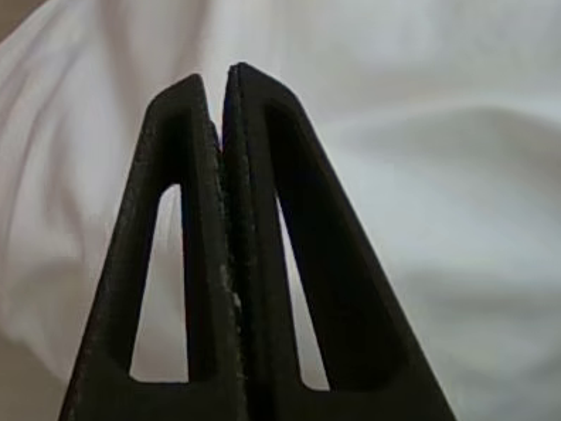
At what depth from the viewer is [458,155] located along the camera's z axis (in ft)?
0.870

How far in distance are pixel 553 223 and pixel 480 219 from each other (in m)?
0.019

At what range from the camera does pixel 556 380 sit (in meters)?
0.290

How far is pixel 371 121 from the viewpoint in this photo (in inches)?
10.39

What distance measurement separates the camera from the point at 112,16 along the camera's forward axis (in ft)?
1.107

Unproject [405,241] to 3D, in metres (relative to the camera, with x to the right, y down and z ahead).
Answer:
(0.034, 0.008, 0.274)

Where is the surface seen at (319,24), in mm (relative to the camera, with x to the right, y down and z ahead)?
(10, -54, 267)

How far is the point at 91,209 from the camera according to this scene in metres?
0.317

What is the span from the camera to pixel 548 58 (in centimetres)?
25.5

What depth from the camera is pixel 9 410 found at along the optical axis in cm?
86.9

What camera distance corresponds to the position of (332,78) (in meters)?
0.268

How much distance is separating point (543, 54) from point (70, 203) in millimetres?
163

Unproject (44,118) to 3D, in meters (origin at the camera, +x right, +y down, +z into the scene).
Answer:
(-0.091, -0.035, 0.345)

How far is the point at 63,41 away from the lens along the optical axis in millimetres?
358
